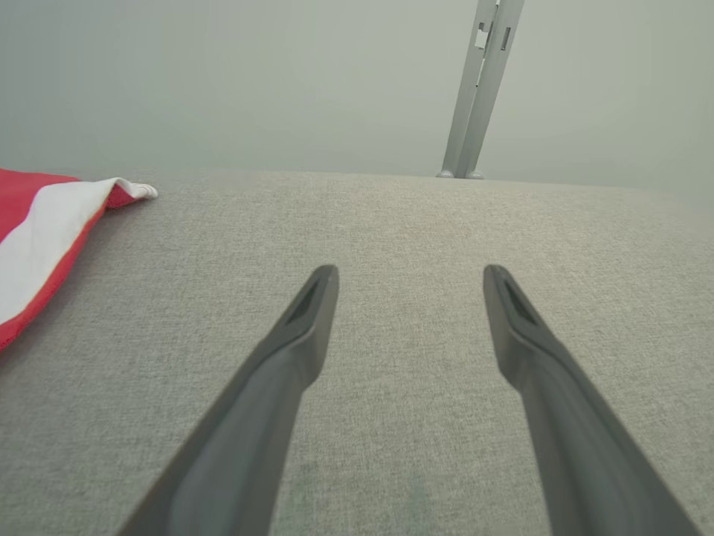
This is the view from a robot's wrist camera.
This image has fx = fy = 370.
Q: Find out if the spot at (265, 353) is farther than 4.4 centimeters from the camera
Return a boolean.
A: True
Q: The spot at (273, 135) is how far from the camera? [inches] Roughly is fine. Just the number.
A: 25
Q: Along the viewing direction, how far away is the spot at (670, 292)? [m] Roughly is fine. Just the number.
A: 0.26
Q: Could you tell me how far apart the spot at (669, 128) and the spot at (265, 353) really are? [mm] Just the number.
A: 971
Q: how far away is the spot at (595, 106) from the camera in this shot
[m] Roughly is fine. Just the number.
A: 0.65
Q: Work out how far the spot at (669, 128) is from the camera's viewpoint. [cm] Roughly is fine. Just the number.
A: 69
